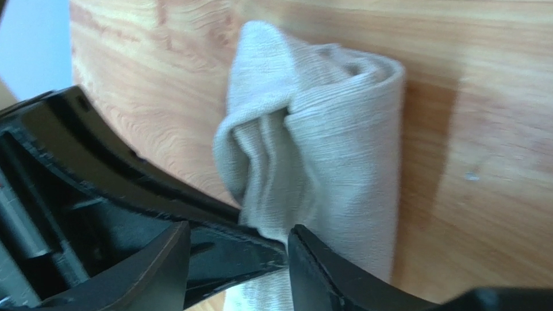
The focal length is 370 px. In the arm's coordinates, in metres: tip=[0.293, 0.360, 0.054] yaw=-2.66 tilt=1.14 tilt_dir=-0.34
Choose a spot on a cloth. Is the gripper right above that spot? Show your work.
Cloth: pixel (305, 144)
Where the gripper would land: (236, 231)
Gap right in the picture ≈ 0.029 m
Gap up in the picture ≈ 0.036 m
Picture right, in the arm's axes = (cos(yaw), sin(yaw)) = (cos(-2.66), sin(-2.66)) = (-0.886, -0.463)
Picture up, in the arm's axes = (-sin(yaw), cos(yaw)) = (0.463, -0.886)
Move = gap right × picture right + gap up × picture up = 0.029 × (-0.886, -0.463) + 0.036 × (0.463, -0.886) = (-0.009, -0.045) m
Target = tip + move = (0.293, 0.360) + (-0.009, -0.045) = (0.284, 0.315) m
Distance to move = √((-0.009)² + (-0.045)²) = 0.046 m
Lined up (within 0.02 m)? 0.046 ≥ 0.02, so no
